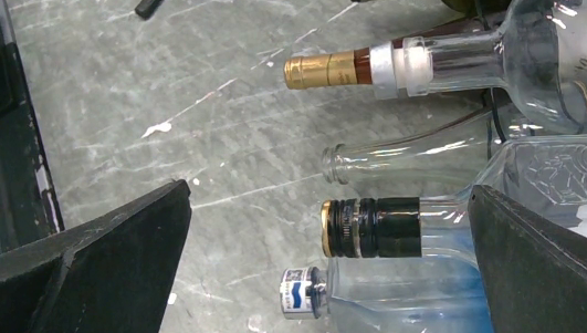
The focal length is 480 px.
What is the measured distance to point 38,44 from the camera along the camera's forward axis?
633 millimetres

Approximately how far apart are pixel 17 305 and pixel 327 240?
162 mm

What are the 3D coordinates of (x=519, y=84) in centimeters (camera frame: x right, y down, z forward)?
(11.8, -4.3, 23.8)

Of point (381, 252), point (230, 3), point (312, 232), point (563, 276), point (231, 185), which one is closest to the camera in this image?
point (563, 276)

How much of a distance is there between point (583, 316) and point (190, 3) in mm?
578

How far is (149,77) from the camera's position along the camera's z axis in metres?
0.547

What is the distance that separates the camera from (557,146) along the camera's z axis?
207 mm

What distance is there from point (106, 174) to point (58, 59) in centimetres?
19.8

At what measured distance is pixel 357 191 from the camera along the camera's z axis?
1.357 feet

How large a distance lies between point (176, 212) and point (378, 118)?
31.8cm

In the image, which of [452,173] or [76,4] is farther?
[76,4]

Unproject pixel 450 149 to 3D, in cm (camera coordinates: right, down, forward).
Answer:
(13.0, -1.4, 38.7)

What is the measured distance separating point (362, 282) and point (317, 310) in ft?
0.144

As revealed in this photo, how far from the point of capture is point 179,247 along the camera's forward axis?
149 mm

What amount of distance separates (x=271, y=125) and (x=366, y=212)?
0.255 metres

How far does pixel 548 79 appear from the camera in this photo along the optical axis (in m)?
0.227

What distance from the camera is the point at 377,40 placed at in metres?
0.475

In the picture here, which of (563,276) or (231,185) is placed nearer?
(563,276)

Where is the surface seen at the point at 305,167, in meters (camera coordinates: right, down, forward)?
(0.012, 0.001, 0.439)

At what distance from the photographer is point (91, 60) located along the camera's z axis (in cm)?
59.0

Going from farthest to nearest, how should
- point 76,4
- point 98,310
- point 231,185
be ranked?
point 76,4 → point 231,185 → point 98,310

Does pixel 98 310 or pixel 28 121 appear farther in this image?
pixel 28 121

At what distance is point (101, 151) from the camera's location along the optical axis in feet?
1.715
